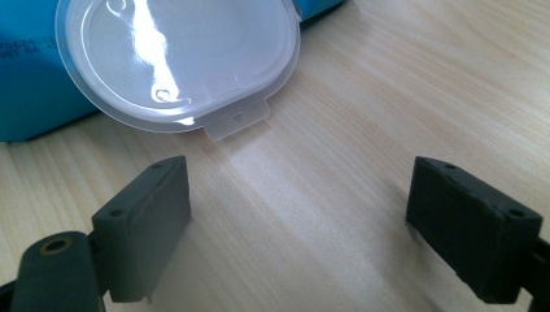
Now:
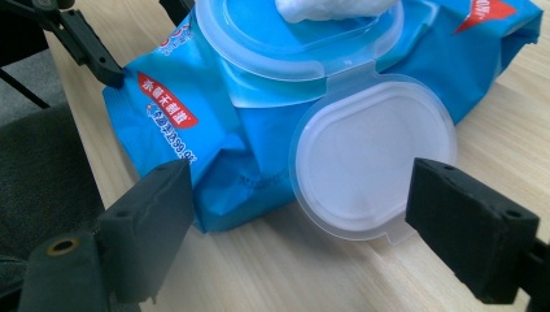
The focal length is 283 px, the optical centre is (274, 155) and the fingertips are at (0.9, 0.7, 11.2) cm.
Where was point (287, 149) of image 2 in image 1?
[51, 12]
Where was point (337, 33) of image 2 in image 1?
out of view
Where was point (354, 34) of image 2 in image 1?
out of view
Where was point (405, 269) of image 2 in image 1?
[231, 167]
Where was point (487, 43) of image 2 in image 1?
out of view
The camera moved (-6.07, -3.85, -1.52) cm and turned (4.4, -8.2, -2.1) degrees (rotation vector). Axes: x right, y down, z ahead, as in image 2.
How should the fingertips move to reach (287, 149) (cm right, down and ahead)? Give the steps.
Same point in image 1: (51, 12)
Lens distortion: small
With the camera's turn undone = (51, 12) rotated by (-4.4, 8.2, 2.1) degrees = (120, 43)
Parallax in x = 120 - 287 = -167 px
Pixels from centre = 120 - 274 = -154 px
Depth = (focal length × move right - pixels from centre × move ahead) / parallax = (283 × (-6.07) - (-154) × (-1.52)) / (-167) = (-1717.81 - 234.08) / (-167) = -1951.89 / (-167) = 11.7 cm
Right of the camera = (x - centre x) × depth / focal length = (287 - 274) × 11.7 / 283 = 0.5 cm
Down from the camera = (y - centre y) × depth / focal length = (149 - 155) × 11.7 / 283 = -0.2 cm
Offset = (right, down, depth) - fingertips = (0.5, -0.2, 11.7) - (0.9, 0.7, 11.2) = (-0.4, -0.9, 0.5) cm
Between the fingers? maybe
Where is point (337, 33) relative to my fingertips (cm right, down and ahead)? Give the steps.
Same point in image 1: out of view, so can't triangulate
Depth ≈ 12.7 cm
Right of the camera = (x - centre x) × depth / focal length = (337 - 274) × 12.7 / 283 = 2.8 cm
Down from the camera = (y - centre y) × depth / focal length = (33 - 155) × 12.7 / 283 = -5.5 cm
Offset = (right, down, depth) - fingertips = (2.8, -5.5, 12.7) - (0.9, 0.7, 11.2) = (1.9, -6.2, 1.5) cm
Between the fingers? no
